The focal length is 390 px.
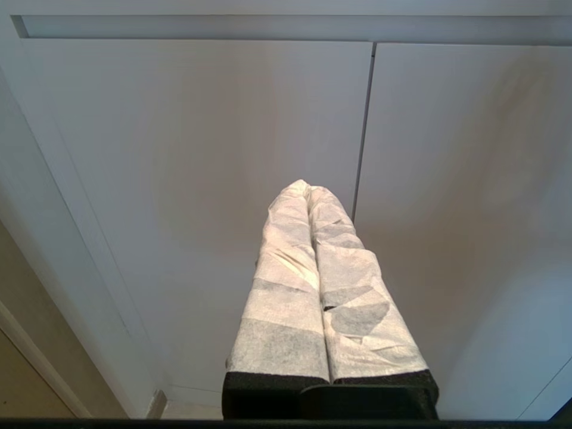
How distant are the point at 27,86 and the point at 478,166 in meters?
0.622

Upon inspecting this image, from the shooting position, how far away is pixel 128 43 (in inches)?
18.11

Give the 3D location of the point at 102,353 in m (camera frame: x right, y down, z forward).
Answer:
(-0.384, 0.290, 0.774)

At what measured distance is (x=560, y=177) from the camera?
528 millimetres

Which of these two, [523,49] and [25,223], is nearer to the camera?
[523,49]

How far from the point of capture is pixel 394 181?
54.4 centimetres

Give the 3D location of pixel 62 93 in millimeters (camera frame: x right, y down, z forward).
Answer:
(-304, -163, 506)

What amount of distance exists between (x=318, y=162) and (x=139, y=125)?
255mm

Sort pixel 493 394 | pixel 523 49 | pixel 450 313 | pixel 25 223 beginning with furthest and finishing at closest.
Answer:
pixel 493 394 → pixel 450 313 → pixel 25 223 → pixel 523 49

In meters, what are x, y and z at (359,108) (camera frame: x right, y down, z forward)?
(0.089, -0.131, 0.482)

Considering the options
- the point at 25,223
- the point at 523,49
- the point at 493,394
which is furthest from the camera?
the point at 493,394

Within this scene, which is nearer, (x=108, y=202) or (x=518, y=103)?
(x=518, y=103)

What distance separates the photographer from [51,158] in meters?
0.574

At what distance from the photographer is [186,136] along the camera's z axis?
0.534 m

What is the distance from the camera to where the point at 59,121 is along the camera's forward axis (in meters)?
0.533

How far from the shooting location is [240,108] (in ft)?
1.639

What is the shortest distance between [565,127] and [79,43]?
60.9cm

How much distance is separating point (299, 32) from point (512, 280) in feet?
1.751

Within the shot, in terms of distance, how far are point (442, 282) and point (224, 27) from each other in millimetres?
539

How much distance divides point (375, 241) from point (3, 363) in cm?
58.8

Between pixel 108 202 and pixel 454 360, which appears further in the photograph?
pixel 454 360

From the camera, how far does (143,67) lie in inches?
18.71

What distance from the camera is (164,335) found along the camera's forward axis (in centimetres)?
87.7
